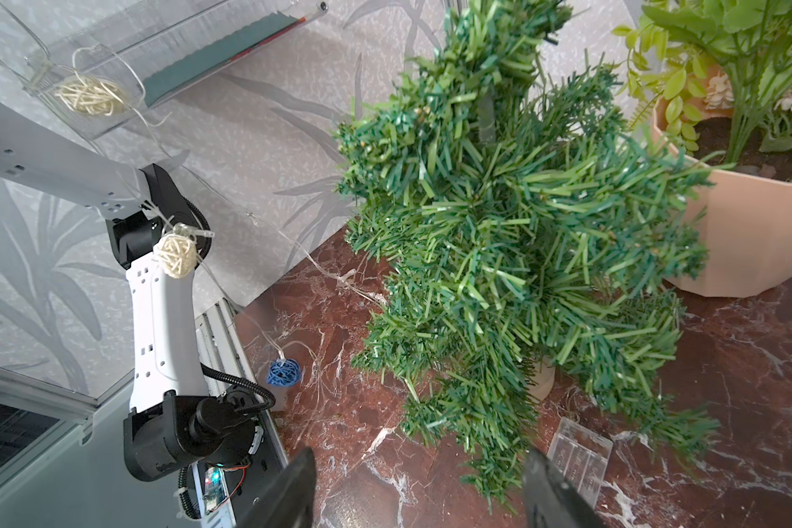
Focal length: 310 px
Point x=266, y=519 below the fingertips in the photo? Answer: Yes.
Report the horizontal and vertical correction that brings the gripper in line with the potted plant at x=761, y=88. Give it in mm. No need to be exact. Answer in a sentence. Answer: You'd go 297 millimeters right and 107 millimeters up.
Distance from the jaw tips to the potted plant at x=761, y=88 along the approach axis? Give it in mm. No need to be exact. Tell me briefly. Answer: Looks like 255 millimeters.
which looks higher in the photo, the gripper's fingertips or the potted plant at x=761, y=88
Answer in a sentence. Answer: In the photo, the potted plant at x=761, y=88 appears higher than the gripper's fingertips.
